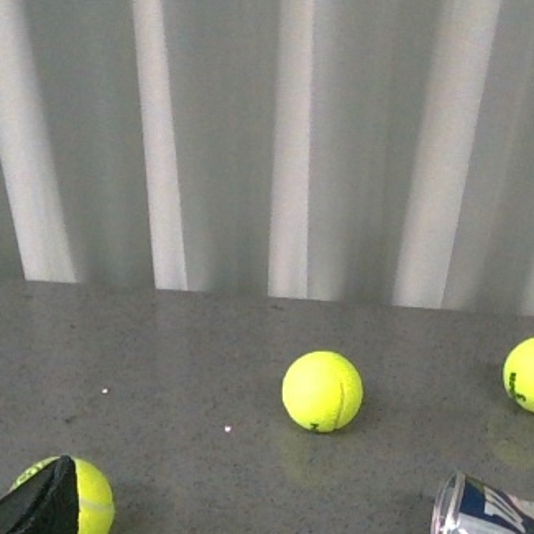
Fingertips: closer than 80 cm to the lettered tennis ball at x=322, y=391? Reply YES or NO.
YES
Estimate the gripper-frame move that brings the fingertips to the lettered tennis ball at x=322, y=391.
right by 2.6 cm, then down by 22.5 cm, then forward by 36.3 cm
